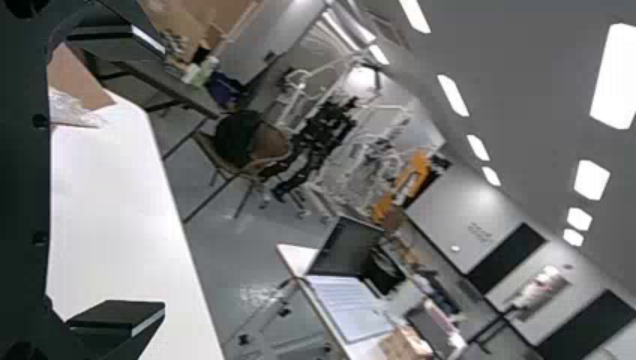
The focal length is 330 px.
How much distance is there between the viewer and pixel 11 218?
0.268ft

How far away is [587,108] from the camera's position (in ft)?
9.847

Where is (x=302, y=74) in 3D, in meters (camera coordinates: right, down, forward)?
(-0.233, -1.169, 3.647)

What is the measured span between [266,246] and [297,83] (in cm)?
196.7

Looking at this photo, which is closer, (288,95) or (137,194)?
(137,194)

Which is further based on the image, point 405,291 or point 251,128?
point 251,128

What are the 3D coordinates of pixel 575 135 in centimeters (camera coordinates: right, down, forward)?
(278.5, -47.3, 356.6)

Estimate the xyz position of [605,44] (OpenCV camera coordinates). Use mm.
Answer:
(1954, -932, 2243)

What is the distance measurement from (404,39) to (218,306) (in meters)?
4.835

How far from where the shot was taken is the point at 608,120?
2.798 m

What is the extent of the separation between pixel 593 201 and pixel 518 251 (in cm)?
348.3

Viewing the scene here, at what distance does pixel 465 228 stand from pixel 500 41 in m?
5.532

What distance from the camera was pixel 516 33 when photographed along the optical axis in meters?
2.889

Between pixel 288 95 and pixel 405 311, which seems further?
pixel 288 95

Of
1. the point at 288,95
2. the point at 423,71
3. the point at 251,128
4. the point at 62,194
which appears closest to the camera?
the point at 62,194

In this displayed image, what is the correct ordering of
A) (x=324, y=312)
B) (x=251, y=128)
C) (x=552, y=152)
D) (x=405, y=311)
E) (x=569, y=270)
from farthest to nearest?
(x=569, y=270) > (x=552, y=152) > (x=251, y=128) > (x=405, y=311) > (x=324, y=312)

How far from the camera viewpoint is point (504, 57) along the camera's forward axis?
3359 mm

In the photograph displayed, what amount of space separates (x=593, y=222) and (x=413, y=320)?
573.8 centimetres

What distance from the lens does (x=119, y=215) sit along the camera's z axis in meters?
0.534

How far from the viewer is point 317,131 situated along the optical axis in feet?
10.709

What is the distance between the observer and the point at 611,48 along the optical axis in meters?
2.166

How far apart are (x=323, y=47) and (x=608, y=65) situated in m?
3.422

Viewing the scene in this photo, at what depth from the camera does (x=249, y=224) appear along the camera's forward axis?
8.994 feet
